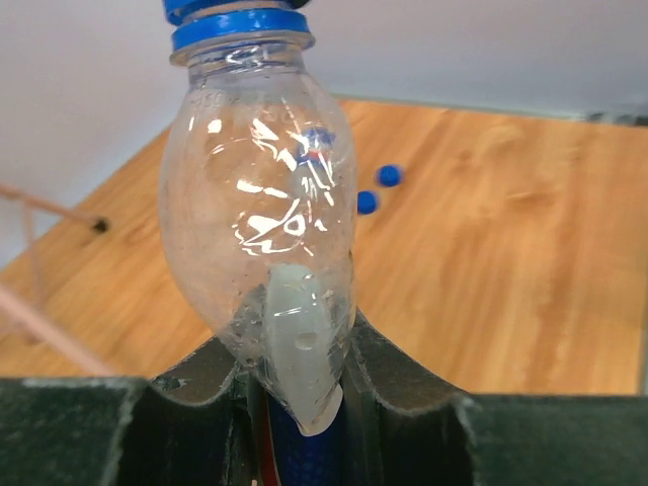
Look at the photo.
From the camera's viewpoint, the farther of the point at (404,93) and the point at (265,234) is the point at (404,93).
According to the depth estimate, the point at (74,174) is 65 cm from the camera.
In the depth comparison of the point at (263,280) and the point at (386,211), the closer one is the point at (263,280).
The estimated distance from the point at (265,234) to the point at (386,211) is 43 cm.
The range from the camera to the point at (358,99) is 71 cm.
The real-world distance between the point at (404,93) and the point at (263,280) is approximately 72 cm.
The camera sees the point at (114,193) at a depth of 64 cm.
